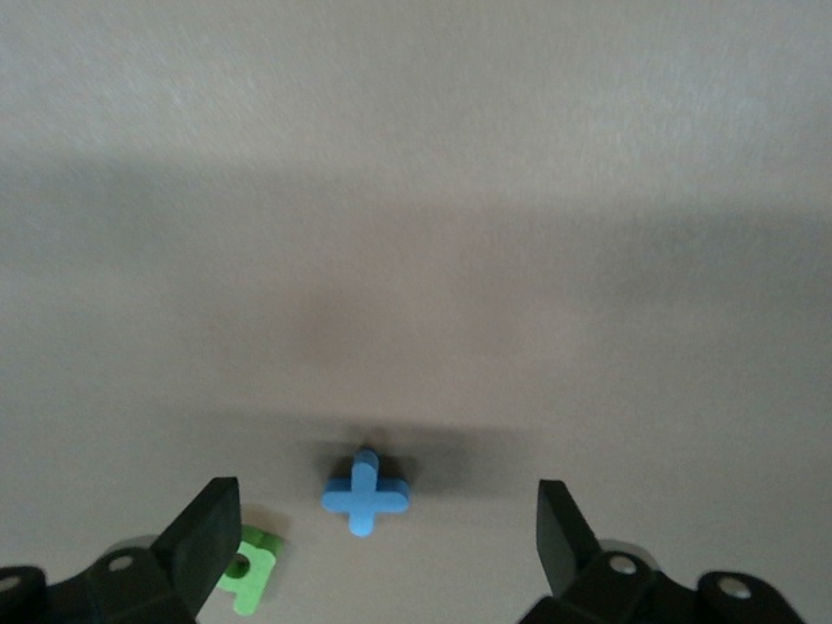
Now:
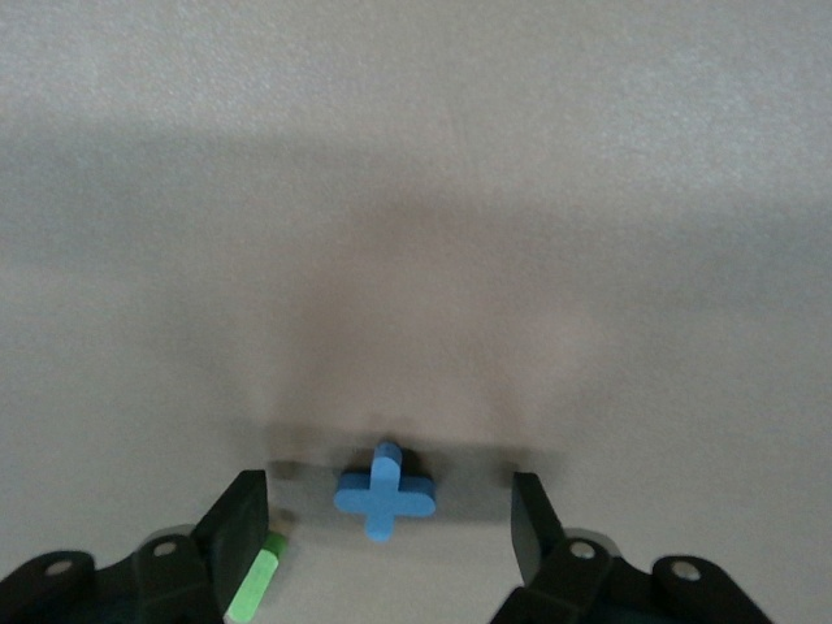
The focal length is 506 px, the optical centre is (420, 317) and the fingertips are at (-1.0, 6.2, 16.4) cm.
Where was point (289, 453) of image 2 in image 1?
[277, 451]
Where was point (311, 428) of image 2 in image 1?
[299, 427]
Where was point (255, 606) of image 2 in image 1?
[256, 600]
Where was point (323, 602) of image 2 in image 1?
[317, 594]
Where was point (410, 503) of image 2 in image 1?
[388, 501]
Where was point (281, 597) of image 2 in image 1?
[279, 591]
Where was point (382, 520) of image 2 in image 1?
[364, 517]
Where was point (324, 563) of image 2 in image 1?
[316, 558]
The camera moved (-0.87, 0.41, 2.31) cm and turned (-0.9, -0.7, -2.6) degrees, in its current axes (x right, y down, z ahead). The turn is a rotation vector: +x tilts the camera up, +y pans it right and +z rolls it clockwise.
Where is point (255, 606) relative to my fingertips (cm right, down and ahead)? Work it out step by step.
Match in image 1: (256, 600)
Lens distortion: small
Without the rotation = (256, 600) rotated by (0.9, 0.7, 2.6) degrees = (252, 581)
Parallax in y = 581 - 606 = -25 px
Pixels from centre = 581 - 317 = 264 px
Depth = (focal length * move down - pixels from centre * move ahead) / parallax = (506 * 0.41 - 264 * 2.31) / (-25) = (207.46 - 609.84) / (-25) = -402.38 / (-25) = 16.1 cm
Right of the camera = (x - centre x) * depth / focal length = (255 - 420) * 16.1 / 506 = -5.3 cm
Down from the camera = (y - centre y) * depth / focal length = (606 - 317) * 16.1 / 506 = 9.2 cm
From the fingertips = (right, down, depth) - fingertips = (-5.3, 9.2, 16.1) - (-1.0, 6.2, 16.4) = (-4.3, 3.0, -0.3) cm
Is that point where the fingertips would close? no
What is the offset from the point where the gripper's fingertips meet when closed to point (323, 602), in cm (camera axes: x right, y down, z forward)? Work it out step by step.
Match in image 1: (317, 594)
Lens distortion: small
Without the rotation = (317, 594) rotated by (0.9, 0.7, 2.6) degrees = (312, 578)
Parallax in y = 578 - 602 = -24 px
Pixels from centre = 578 - 317 = 261 px
Depth = (focal length * move down - pixels from centre * move ahead) / parallax = (506 * 0.41 - 261 * 2.31) / (-24) = (207.46 - 602.91) / (-24) = -395.45 / (-24) = 16.5 cm
Right of the camera = (x - centre x) * depth / focal length = (323 - 420) * 16.5 / 506 = -3.2 cm
Down from the camera = (y - centre y) * depth / focal length = (602 - 317) * 16.5 / 506 = 9.3 cm
From the fingertips = (right, down, depth) - fingertips = (-3.2, 9.3, 16.5) - (-1.0, 6.2, 16.4) = (-2.2, 3.1, 0.1) cm
Is that point where the fingertips would close? no
